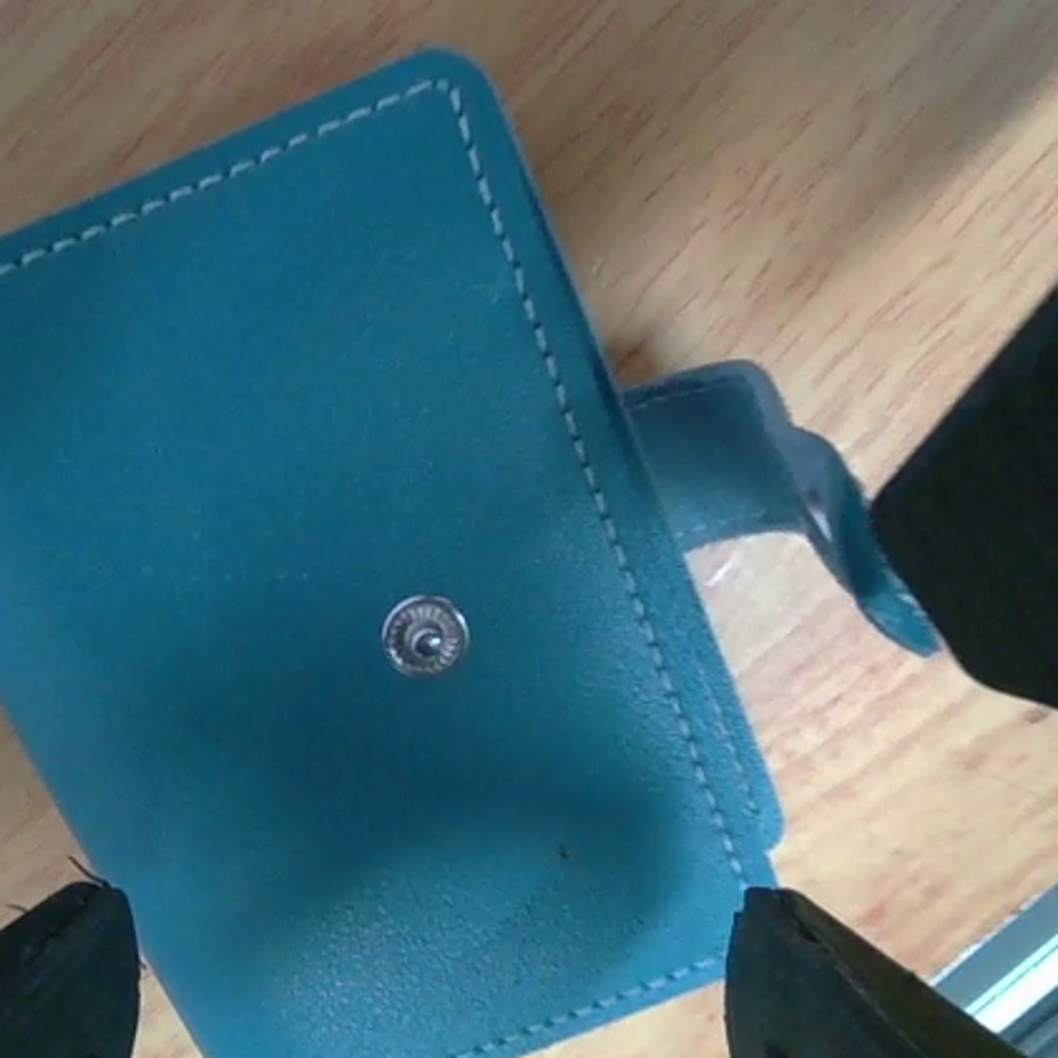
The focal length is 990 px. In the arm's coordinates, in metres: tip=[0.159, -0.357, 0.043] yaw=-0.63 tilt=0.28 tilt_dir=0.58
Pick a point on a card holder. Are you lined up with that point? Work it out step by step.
Card holder: pixel (257, 458)
Where the gripper would land: (419, 877)
Gap right in the image ~ -0.017 m
Gap up in the image ~ 0.046 m
Image right, in the arm's axes = (cos(yaw), sin(yaw)) = (cos(-0.63), sin(-0.63)) = (0.808, -0.589)
Image up, in the arm's axes = (-sin(yaw), cos(yaw)) = (0.589, 0.808)
Move = gap right * image right + gap up * image up = -0.017 * (0.808, -0.589) + 0.046 * (0.589, 0.808) = (0.013, 0.047) m
Target = tip + move = (0.159, -0.357) + (0.013, 0.047) = (0.172, -0.310) m
Distance to move = sqrt(0.013**2 + 0.047**2) = 0.049 m
Lined up (within 0.02 m)? 0.049 >= 0.02, so no
